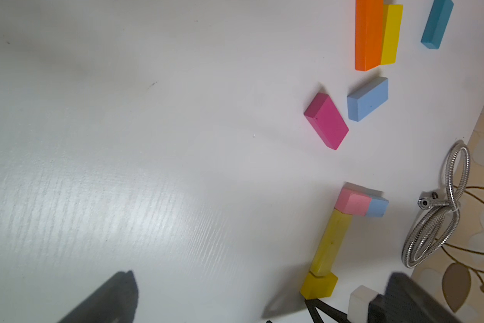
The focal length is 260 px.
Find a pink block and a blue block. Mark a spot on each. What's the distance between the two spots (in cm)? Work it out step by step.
Pink block: at (322, 115), depth ~ 26.5 cm
Blue block: at (440, 12), depth ~ 34.5 cm
Difference across the image ~ 22.4 cm
Depth difference = 34.5 - 26.5 = 8.0 cm
Distance = sqrt(difference across the image**2 + depth difference**2) = sqrt(22.4**2 + 8.0**2) = 23.8 cm
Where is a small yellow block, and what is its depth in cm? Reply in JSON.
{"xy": [391, 10], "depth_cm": 28.2}
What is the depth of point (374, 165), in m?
0.383
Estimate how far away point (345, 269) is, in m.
0.423
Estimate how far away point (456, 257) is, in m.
0.651
